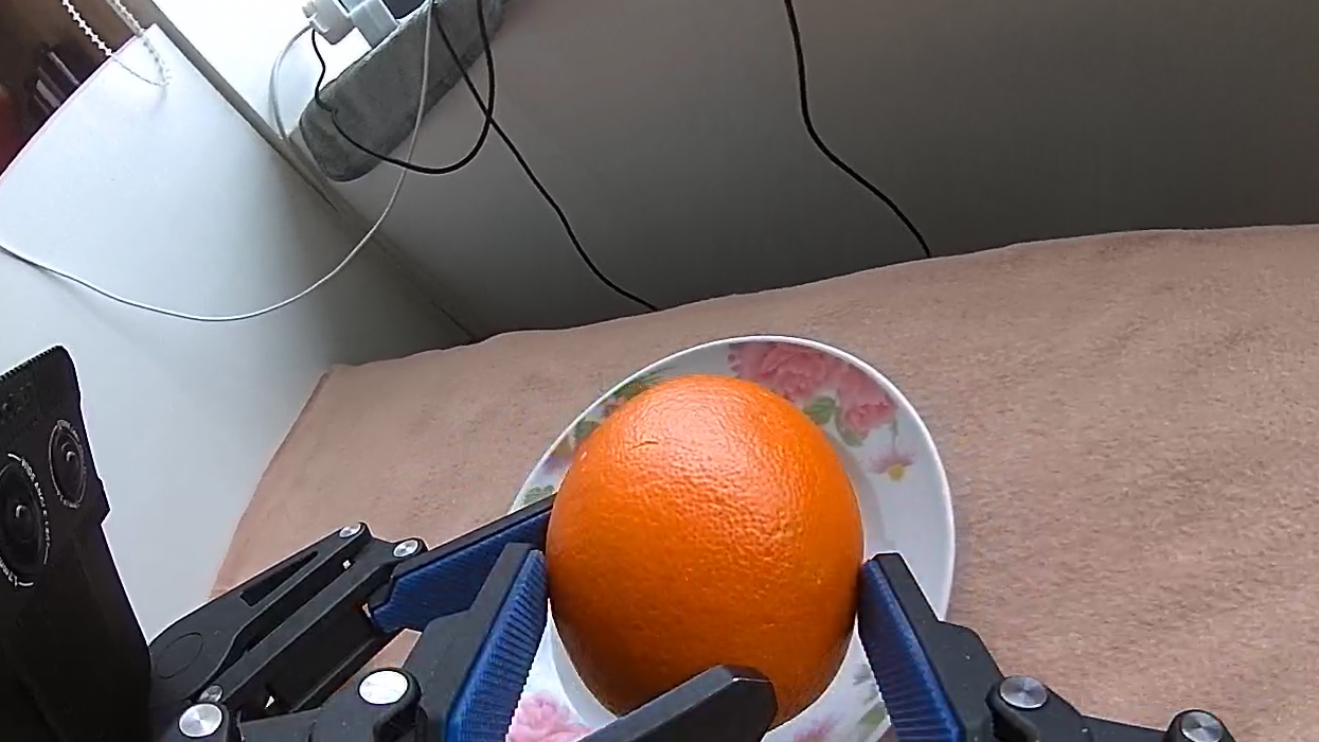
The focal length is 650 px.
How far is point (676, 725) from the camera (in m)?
0.086
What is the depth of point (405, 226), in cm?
57.3
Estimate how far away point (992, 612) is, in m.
0.174
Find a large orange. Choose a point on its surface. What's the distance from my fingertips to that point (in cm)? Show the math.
Where the fingertips would meet: at (701, 576), depth: about 12.9 cm
Large orange: at (706, 523), depth: about 10.5 cm
Forward = object depth - fingertip depth = 10.5 - 12.9 = -2.4 cm
Right of the fingertips: about 0.1 cm
Down from the fingertips: about -1.6 cm
Distance = sqrt(forward^2 + right^2 + down^2) = sqrt((-2.4)^2 + 0.1^2 + (-1.6)^2) = 2.9 cm
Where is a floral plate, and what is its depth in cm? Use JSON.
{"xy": [877, 431], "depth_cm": 20.3}
